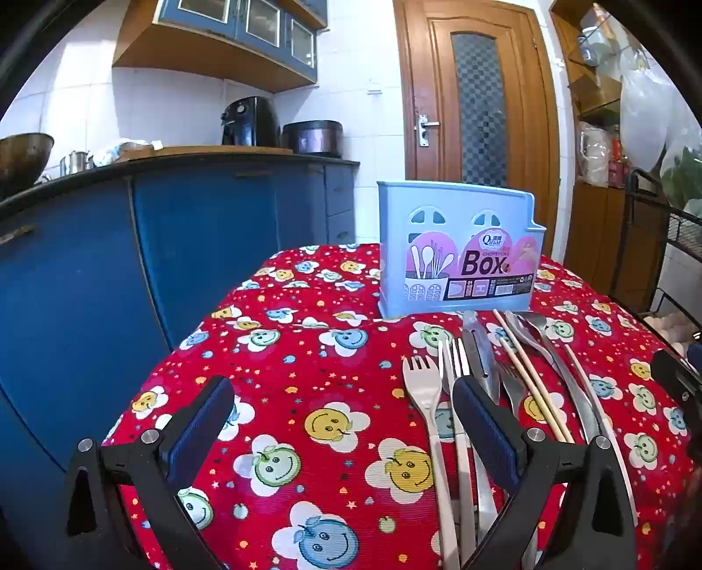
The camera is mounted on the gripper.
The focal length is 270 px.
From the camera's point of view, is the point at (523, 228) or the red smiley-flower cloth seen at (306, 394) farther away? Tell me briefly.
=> The point at (523, 228) is further away.
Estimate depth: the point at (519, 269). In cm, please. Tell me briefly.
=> About 25.1 cm from the camera.
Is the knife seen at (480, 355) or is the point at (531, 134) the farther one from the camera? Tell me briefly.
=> The point at (531, 134) is further away.
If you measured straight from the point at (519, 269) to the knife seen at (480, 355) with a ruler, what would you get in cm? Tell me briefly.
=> I get 12.8 cm.
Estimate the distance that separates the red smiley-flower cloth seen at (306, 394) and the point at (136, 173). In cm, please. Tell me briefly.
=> They're about 49.6 cm apart.
